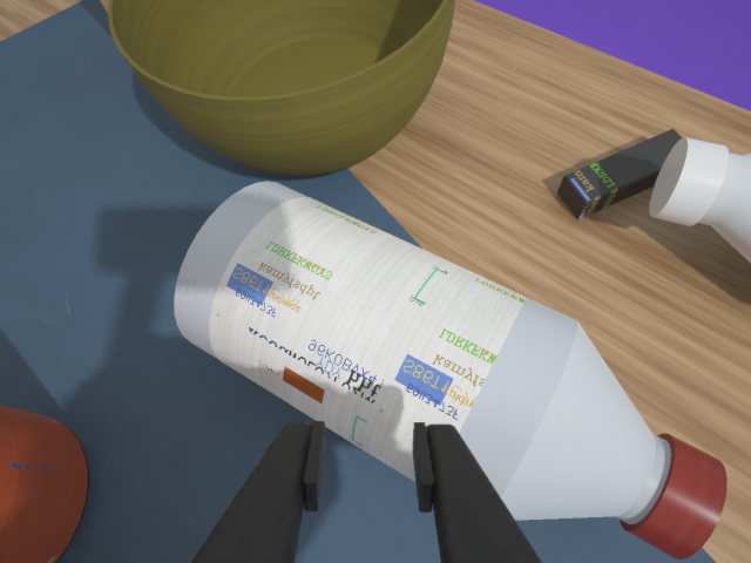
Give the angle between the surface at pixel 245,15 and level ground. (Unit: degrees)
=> 63
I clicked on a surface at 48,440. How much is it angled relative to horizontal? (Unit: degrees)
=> 90
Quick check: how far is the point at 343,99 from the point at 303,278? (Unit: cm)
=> 6.8
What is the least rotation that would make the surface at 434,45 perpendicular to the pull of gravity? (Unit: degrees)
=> 87
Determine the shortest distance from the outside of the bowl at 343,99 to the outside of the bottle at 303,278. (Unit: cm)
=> 1.5
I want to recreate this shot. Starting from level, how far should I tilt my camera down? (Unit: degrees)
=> 64
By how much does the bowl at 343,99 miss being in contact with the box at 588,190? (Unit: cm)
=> 6.9
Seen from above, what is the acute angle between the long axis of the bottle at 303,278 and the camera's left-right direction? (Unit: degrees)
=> 31
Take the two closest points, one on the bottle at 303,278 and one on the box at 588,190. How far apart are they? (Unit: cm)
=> 6.7
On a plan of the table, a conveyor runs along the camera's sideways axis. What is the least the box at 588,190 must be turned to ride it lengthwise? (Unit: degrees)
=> 24
